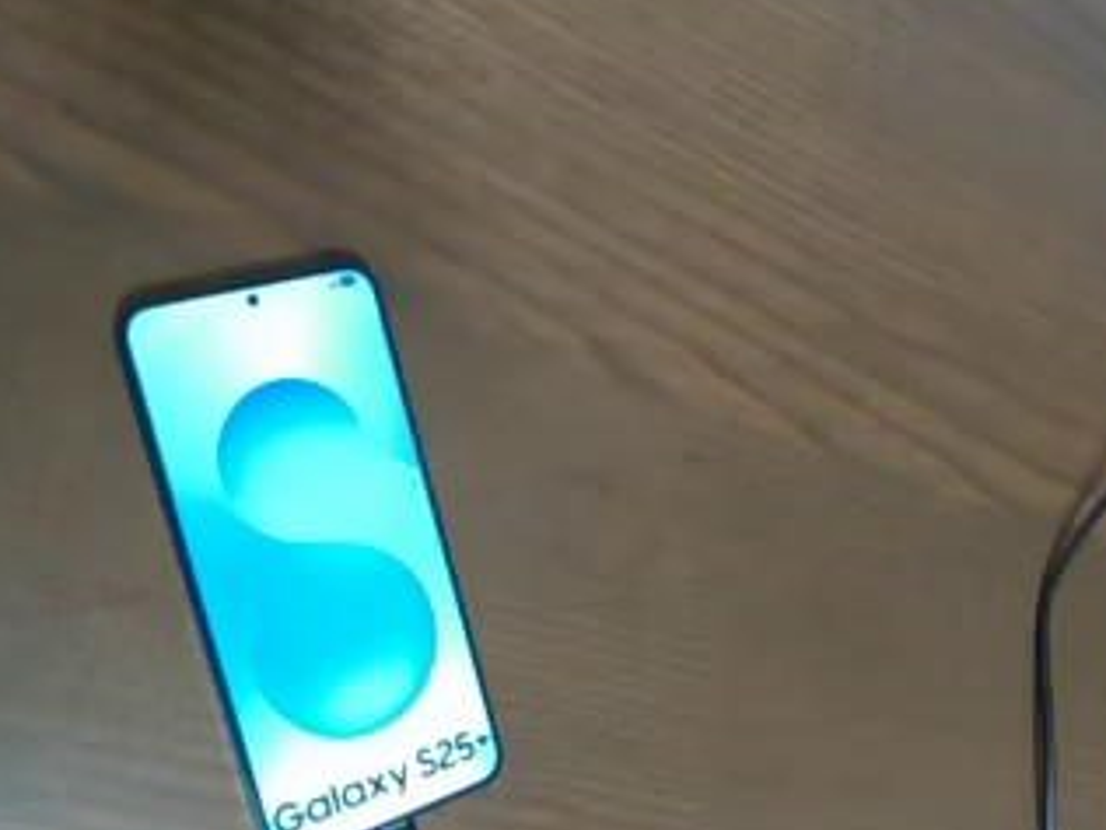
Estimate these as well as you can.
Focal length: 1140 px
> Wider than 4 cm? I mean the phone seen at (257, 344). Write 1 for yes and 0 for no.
1
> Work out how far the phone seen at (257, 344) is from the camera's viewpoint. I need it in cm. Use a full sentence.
The phone seen at (257, 344) appears at a camera distance of 30.8 cm.
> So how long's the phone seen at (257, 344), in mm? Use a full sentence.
Measured along its longest side, the phone seen at (257, 344) is about 160 mm.
